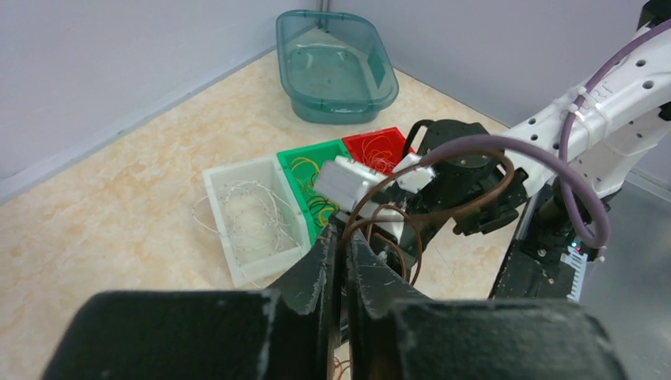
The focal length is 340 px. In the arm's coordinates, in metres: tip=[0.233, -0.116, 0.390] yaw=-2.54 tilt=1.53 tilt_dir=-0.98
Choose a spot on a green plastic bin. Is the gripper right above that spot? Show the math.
Green plastic bin: pixel (301, 169)
Going straight down, the gripper lands: below the image
Gap right in the image: about -0.042 m
Gap up in the image: about 0.313 m
Image right, in the arm's axes = (cos(yaw), sin(yaw)) = (cos(-2.54), sin(-2.54)) = (-0.824, -0.566)
Image up, in the arm's axes = (-sin(yaw), cos(yaw)) = (0.566, -0.824)
Move = gap right * image right + gap up * image up = -0.042 * (-0.824, -0.566) + 0.313 * (0.566, -0.824) = (0.212, -0.234) m
Goal = tip + move = (0.233, -0.116) + (0.212, -0.234) = (0.445, -0.350) m
Length of the move = sqrt(0.212^2 + (-0.234)^2) = 0.316 m
Lined up (within 0.02 m)? 0.316 >= 0.02, so no
